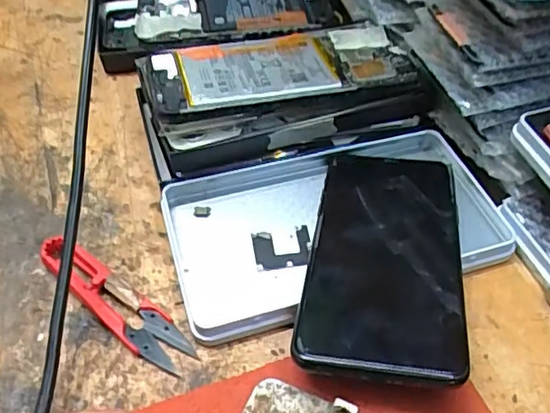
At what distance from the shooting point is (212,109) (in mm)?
324

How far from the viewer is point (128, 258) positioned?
31.1 cm

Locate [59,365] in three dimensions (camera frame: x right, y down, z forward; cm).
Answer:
(-10.1, 7.5, 26.9)

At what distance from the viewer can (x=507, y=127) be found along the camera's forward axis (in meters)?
0.308

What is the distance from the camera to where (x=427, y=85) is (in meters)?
0.341

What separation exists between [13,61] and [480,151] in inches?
13.44

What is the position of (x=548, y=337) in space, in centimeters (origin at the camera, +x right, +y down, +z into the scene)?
(13.7, 6.5, 27.3)

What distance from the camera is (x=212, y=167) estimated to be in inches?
13.06

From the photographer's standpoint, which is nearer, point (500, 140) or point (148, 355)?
point (148, 355)

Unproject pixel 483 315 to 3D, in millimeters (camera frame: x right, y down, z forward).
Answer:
(107, 56, 283)

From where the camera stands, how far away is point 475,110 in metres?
0.304

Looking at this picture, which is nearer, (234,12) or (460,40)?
(460,40)

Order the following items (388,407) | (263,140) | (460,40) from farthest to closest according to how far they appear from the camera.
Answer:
(263,140)
(460,40)
(388,407)

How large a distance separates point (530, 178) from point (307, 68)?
0.479 feet

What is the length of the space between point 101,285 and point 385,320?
146 millimetres

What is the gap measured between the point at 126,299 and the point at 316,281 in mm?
97

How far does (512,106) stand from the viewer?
0.301 meters

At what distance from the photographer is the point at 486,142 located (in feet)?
1.028

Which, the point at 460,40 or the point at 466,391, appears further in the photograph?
the point at 460,40

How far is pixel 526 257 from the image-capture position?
0.300 metres

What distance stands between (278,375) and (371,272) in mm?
66

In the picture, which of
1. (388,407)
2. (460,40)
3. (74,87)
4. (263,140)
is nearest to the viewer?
(388,407)

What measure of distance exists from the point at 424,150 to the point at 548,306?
0.417 ft
